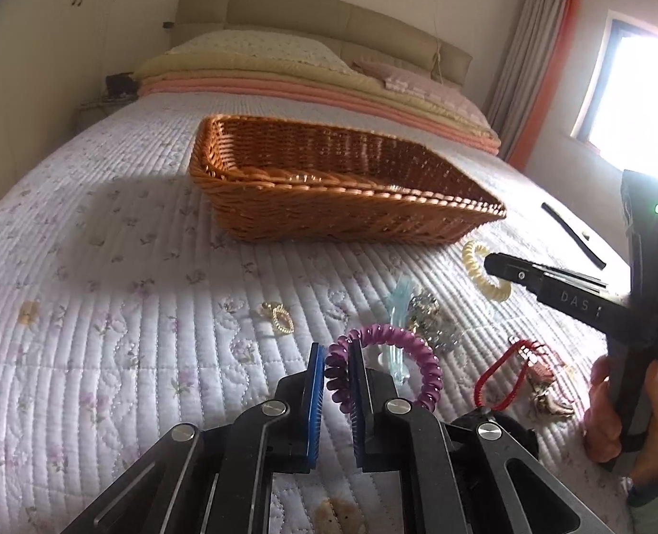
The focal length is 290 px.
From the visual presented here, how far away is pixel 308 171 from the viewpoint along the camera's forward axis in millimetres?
325

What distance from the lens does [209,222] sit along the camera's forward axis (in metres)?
0.226

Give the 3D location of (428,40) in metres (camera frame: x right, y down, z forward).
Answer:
(0.623, -1.476, 1.399)

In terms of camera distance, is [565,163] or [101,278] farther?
[565,163]

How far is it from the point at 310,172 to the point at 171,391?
0.271 meters

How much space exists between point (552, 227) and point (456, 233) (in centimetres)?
49.9

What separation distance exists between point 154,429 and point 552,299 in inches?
8.53

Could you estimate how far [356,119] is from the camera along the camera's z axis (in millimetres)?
875

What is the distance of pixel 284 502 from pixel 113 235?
0.214m

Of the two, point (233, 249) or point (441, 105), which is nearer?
point (233, 249)

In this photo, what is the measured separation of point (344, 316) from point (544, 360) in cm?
16.6

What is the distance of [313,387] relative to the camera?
89mm

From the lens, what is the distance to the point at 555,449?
0.122 metres

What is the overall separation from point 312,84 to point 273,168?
35.17 inches

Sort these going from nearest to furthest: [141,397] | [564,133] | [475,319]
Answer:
1. [141,397]
2. [475,319]
3. [564,133]

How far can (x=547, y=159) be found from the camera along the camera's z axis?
155.8 cm

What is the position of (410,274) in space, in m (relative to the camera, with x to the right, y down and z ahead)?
(0.066, 0.006, 0.234)

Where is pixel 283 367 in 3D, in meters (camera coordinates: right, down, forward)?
(-0.023, 0.051, 0.143)

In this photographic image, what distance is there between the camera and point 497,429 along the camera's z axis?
0.202 ft

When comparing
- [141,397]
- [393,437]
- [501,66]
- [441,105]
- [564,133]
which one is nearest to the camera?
[393,437]

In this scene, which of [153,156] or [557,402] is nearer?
[557,402]

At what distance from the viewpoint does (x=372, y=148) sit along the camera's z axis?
34.9cm

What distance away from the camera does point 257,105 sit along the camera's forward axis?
2.349ft
